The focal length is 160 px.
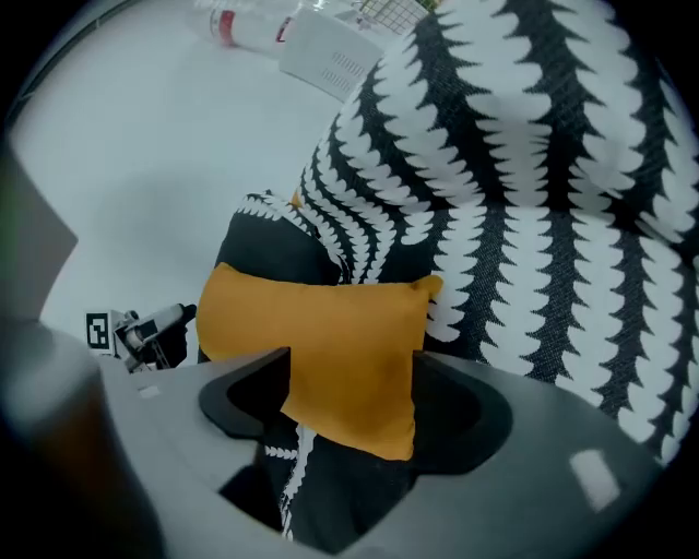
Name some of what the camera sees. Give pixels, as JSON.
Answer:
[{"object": "orange pillow", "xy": [318, 317]}]

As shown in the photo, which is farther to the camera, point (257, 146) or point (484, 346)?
point (257, 146)

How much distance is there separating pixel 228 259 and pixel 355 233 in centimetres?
27.9

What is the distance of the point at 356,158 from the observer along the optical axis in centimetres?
16.4

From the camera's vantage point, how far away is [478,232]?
15.3 cm

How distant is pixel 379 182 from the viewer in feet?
0.595

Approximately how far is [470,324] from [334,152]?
0.803 feet

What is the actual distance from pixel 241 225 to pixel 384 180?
1.042 feet

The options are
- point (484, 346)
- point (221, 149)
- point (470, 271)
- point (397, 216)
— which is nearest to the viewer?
point (484, 346)

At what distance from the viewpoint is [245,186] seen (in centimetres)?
37.3

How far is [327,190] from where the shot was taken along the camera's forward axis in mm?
235

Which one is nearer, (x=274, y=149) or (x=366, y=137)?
(x=366, y=137)

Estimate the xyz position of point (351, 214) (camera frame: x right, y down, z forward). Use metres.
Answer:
(0.004, -0.108, 0.276)

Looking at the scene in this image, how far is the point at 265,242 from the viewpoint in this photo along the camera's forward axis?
12.87 inches

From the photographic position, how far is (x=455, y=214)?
17.9 centimetres

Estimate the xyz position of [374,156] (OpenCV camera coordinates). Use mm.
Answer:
(26, -127, 151)

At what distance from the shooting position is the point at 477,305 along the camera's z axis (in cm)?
13.3

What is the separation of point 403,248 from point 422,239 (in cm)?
3.2
